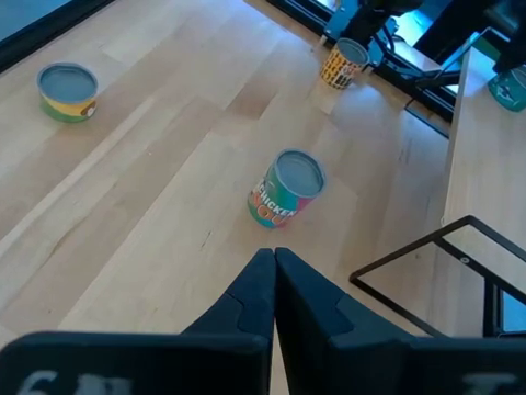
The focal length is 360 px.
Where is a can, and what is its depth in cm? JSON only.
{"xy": [292, 184], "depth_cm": 39.4}
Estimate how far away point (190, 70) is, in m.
0.534
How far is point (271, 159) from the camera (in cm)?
50.6
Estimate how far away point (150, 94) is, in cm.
48.6
